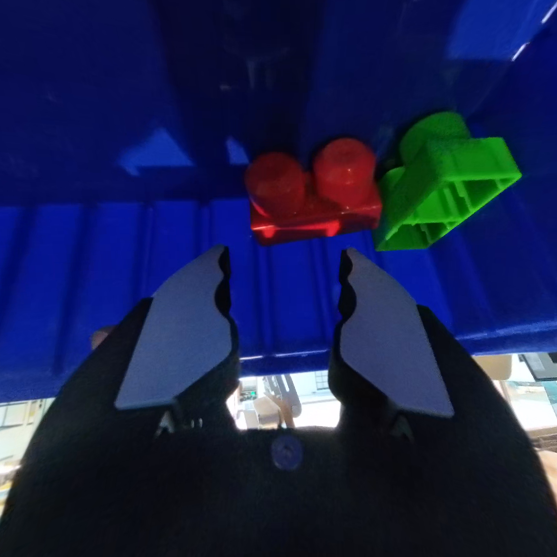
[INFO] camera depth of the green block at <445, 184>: 9.4 cm
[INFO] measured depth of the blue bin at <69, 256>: 14.5 cm
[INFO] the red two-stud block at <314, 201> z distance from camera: 12.7 cm
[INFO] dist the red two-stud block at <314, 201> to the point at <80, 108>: 10.0 cm
